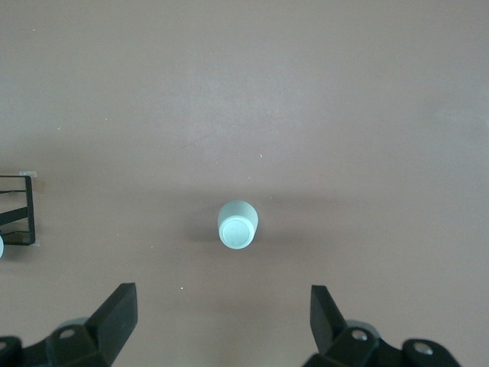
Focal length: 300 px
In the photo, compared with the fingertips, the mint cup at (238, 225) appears higher.
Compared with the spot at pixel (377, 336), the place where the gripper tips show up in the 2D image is higher.
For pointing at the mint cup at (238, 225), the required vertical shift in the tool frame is down.
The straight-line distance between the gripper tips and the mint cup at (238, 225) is 31.1 cm.
